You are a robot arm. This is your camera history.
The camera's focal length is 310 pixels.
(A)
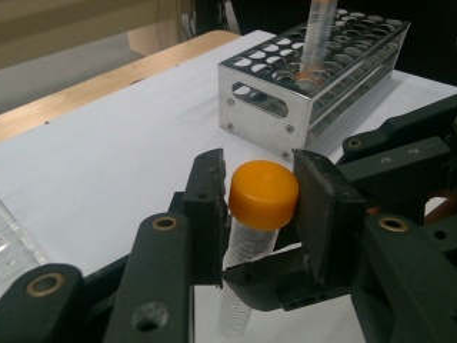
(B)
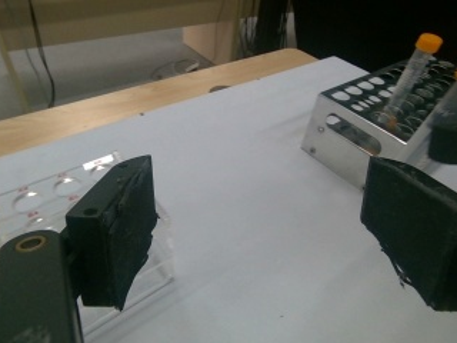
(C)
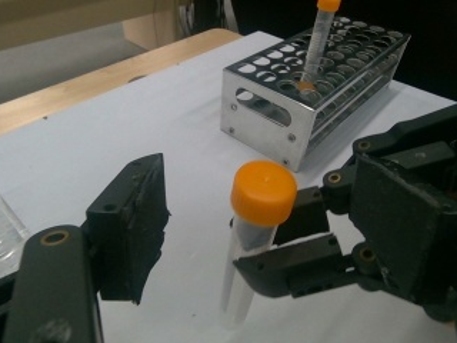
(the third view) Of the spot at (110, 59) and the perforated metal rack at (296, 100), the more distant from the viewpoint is the spot at (110, 59).
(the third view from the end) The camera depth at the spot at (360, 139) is 13.6 centimetres.
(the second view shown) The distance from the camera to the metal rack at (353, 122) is 30.2 centimetres.
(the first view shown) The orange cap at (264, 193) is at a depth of 9.3 centimetres.
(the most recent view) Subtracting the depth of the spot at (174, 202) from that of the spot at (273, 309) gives -6.4 centimetres.
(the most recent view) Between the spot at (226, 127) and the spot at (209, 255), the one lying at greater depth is the spot at (226, 127).
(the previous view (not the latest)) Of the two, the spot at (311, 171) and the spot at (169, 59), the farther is the spot at (169, 59).
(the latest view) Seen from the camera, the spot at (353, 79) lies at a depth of 29.8 centimetres.
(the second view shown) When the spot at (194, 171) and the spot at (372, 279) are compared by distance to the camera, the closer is the spot at (372, 279).
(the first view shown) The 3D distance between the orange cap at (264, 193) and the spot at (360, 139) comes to 6.7 centimetres.
